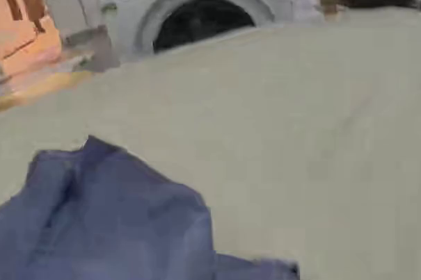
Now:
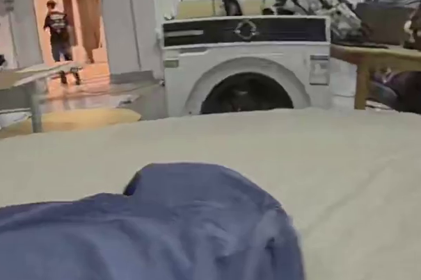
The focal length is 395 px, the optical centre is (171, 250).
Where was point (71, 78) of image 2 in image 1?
[23, 53]
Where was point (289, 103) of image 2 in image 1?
[250, 21]
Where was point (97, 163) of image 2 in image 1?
[37, 140]
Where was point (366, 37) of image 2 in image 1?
out of view
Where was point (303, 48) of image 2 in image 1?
out of view
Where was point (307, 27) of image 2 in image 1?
out of view
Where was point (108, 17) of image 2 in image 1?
out of view
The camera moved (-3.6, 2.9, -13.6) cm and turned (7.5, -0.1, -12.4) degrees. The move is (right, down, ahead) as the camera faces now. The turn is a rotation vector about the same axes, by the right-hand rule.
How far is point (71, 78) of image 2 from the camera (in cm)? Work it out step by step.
Same point in image 1: (23, 53)
Lens distortion: too large to triangulate
Estimated depth ≈ 616.9 cm
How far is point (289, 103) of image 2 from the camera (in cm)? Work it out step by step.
Same point in image 1: (250, 21)
Lens distortion: too large to triangulate
Estimated depth ≈ 131.9 cm
